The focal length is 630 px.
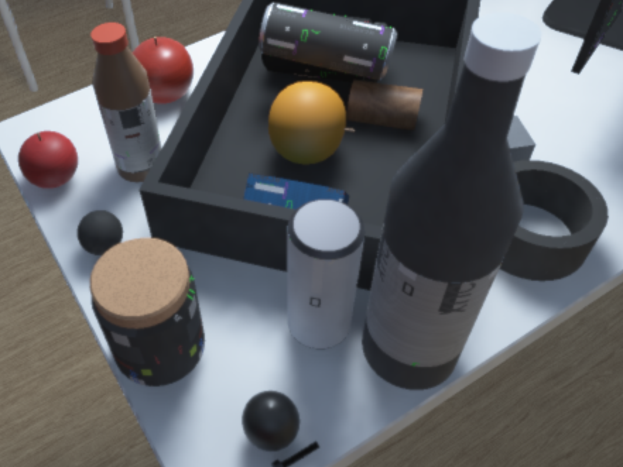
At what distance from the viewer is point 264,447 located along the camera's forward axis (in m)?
0.458

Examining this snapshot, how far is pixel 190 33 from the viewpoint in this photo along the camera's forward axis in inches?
89.96

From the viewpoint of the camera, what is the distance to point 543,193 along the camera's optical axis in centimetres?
62.3

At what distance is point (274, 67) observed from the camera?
2.372ft

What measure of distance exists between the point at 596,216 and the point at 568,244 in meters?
0.043

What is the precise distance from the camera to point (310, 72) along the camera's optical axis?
0.720 m

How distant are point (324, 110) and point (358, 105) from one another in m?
0.079

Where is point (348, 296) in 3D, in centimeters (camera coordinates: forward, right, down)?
(48.1, 2.6, 4.7)

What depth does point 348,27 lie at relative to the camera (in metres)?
0.639

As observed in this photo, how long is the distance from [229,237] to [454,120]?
27.2 cm

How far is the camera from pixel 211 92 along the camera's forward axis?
2.097ft

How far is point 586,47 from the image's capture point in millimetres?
600

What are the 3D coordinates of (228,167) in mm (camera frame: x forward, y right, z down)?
(655, -88, -69)

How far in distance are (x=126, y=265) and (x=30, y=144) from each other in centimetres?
23.4

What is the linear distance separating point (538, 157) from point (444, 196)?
1.186 ft

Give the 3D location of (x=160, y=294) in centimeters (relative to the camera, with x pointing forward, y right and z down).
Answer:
(43.6, -10.6, 4.3)

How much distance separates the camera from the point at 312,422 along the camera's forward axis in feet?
1.627
